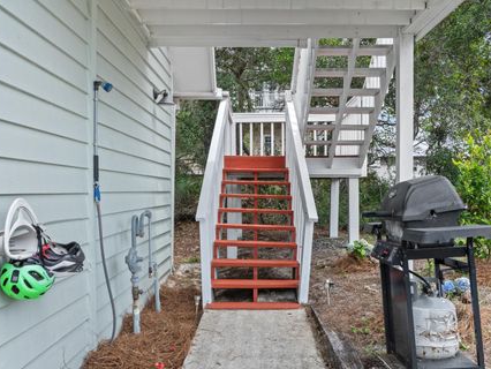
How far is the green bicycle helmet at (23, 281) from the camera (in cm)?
163.7
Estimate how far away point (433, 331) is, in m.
2.133
